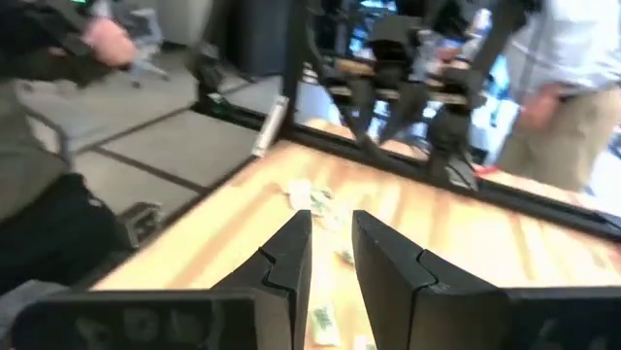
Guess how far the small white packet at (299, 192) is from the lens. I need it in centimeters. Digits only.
58.1
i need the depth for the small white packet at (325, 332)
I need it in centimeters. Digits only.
35.5
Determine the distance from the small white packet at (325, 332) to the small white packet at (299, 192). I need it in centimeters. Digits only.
27.2
